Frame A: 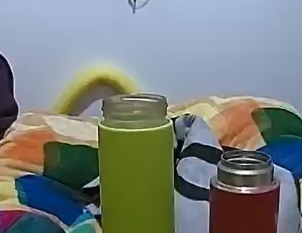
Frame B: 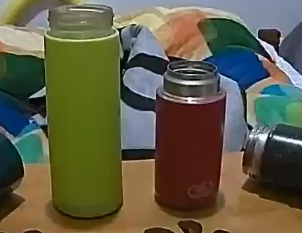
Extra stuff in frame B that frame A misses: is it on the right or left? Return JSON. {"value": "right"}
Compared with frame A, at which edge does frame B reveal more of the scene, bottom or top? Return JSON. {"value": "bottom"}
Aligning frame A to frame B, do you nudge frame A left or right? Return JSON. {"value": "left"}
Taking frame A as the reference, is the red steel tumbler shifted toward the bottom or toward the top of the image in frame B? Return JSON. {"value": "toward the top"}
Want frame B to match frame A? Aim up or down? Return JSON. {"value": "up"}
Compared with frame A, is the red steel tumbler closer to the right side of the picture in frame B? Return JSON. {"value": "no"}
